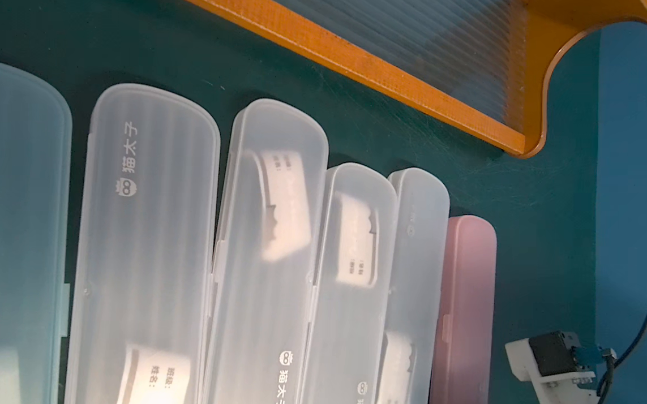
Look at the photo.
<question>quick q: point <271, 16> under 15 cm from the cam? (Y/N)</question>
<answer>N</answer>
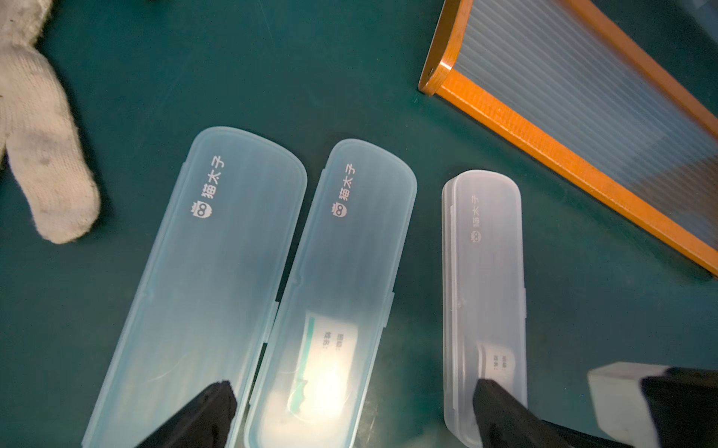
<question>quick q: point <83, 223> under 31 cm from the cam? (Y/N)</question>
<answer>Y</answer>
